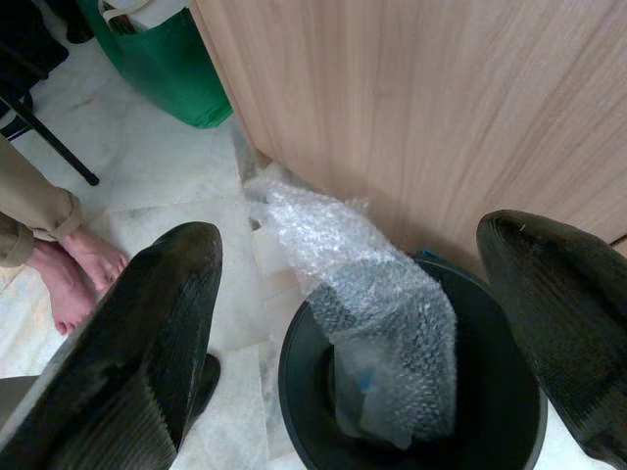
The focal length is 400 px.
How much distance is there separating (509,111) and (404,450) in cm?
43.2

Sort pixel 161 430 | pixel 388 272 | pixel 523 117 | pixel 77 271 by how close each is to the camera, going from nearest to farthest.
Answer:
1. pixel 161 430
2. pixel 523 117
3. pixel 388 272
4. pixel 77 271

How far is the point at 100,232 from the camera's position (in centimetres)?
91.7

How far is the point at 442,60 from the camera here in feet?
0.98

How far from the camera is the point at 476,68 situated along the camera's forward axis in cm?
28.3

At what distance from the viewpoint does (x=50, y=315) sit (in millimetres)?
847

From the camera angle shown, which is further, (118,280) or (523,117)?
(523,117)

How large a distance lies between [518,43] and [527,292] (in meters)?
0.23

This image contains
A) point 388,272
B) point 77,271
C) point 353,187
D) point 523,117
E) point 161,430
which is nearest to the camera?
point 161,430

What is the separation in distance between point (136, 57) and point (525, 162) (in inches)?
31.49

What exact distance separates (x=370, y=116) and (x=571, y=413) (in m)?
0.39

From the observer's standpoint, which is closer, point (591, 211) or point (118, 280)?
point (118, 280)

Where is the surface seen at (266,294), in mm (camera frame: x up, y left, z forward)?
(-122, 96, 790)

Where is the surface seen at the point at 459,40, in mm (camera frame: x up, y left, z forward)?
(133, -100, 275)

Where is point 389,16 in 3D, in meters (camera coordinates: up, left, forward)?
(0.165, -0.056, 0.302)

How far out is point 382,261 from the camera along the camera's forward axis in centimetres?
45.3

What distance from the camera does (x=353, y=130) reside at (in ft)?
1.57

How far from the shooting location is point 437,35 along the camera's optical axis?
0.937 ft

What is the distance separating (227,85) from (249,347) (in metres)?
0.47

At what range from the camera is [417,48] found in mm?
307

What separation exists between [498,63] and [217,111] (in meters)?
0.73

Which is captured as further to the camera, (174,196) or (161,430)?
(174,196)

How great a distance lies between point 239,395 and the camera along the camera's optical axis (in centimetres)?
71.4
